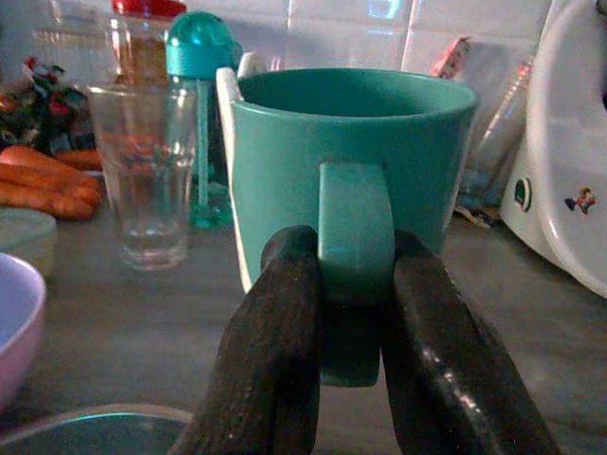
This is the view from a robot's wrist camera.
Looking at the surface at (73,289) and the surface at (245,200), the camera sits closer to the surface at (245,200).
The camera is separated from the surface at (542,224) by thirty-five centimetres.
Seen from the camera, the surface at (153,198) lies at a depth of thirty-two centimetres.
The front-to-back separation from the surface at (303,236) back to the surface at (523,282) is twenty-nine centimetres.
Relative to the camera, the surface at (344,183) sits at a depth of nine centimetres.
